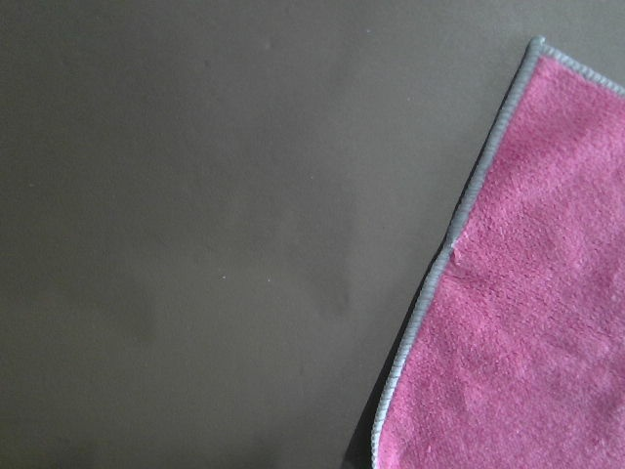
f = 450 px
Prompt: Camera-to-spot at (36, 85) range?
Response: 19.1 centimeters

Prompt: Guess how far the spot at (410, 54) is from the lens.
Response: 21.7 centimeters

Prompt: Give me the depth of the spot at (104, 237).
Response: 20.0 centimeters

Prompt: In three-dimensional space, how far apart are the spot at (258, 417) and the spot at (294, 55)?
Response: 17.1 centimeters

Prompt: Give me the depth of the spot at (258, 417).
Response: 21.9 centimeters

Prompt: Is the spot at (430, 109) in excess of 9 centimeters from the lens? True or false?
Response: true

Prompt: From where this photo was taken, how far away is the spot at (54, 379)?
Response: 20.1 centimeters

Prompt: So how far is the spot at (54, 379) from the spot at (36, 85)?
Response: 12.8 centimeters

